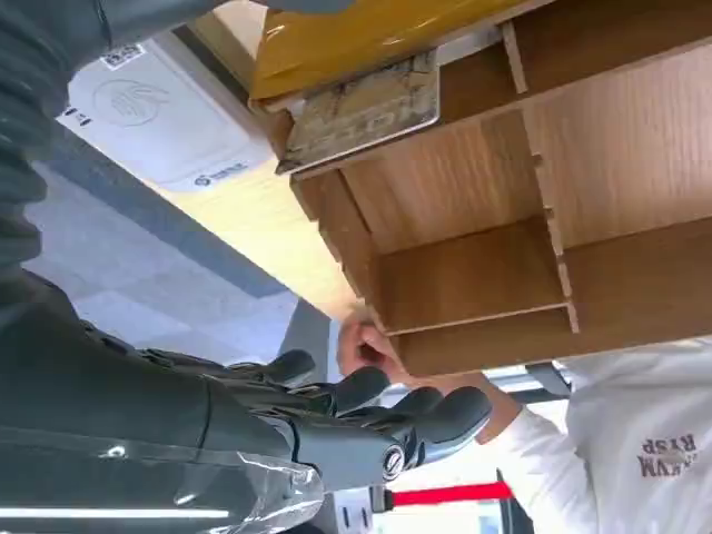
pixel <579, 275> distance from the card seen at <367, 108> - 0.170 m
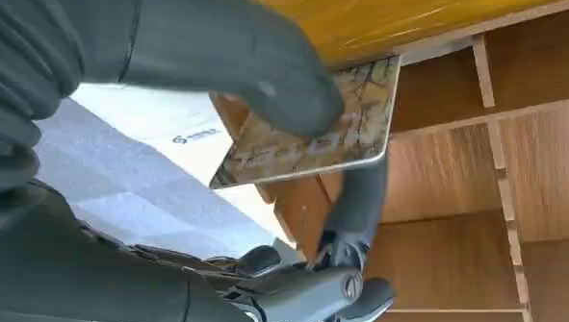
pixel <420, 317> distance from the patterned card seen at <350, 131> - 0.164 m
